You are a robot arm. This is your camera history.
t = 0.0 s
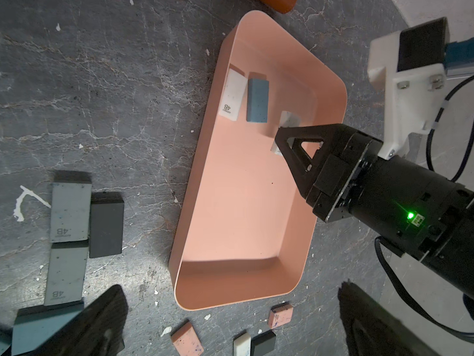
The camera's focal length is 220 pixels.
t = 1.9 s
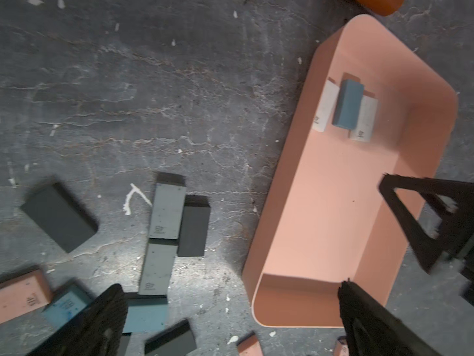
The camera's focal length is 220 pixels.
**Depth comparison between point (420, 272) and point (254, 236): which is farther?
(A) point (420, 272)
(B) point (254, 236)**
(A)

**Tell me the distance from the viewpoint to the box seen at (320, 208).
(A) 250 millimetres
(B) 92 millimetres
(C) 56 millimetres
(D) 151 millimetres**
(A)

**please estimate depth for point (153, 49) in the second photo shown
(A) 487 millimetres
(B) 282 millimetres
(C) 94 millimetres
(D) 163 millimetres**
(D)

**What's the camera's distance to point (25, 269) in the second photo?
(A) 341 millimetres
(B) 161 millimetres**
(B)

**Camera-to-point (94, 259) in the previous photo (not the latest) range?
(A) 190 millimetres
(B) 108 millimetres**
(A)

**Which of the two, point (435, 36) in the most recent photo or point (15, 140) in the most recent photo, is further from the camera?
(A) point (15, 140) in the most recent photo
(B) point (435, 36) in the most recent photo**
(B)

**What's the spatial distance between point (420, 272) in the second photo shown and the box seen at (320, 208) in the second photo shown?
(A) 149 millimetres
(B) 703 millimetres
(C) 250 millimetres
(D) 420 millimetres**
(C)

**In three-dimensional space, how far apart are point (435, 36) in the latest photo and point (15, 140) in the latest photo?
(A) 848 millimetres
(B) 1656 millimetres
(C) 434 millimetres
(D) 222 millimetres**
(C)

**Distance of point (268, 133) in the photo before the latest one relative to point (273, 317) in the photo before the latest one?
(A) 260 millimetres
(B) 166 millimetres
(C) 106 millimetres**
(A)

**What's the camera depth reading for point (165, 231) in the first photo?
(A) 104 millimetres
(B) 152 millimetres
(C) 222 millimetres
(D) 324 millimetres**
(C)

